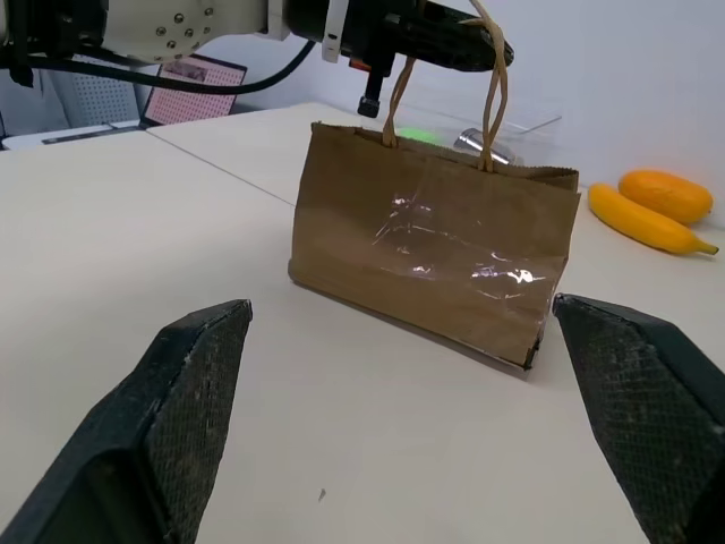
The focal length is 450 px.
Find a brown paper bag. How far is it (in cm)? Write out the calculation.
Position in the image: (444, 240)
Edge pixels: (318, 123), (575, 213)
Size in the image = √((575 − 318)² + (213 − 123)²) = 272 px
Actual size ≈ 19.9 cm
Depth = focal length × actual size ÷ size in the image = 450 × 19.9 ÷ 272 = 32.9 cm
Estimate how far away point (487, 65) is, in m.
0.287
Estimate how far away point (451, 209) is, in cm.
32.5
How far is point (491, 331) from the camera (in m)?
0.315
